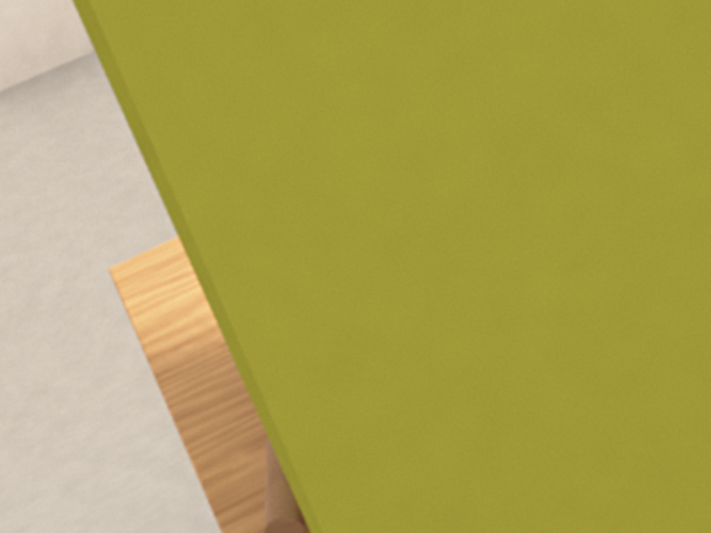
Input: Quick check: how far is the surface at <404, 317> from the surface at <413, 485>? Answer in a sentence.
Output: Between the surface at <404, 317> and the surface at <413, 485>, the distance is 0.072 metres.
Input: Is it the surface at <109, 368> or the surface at <576, 157> that's closer to the camera? Answer in a sentence.
Output: Out of the surface at <109, 368> and the surface at <576, 157>, closest to the camera is the surface at <576, 157>.
Input: The surface at <215, 384> nearer to the lens than the surface at <413, 485>?
Output: No
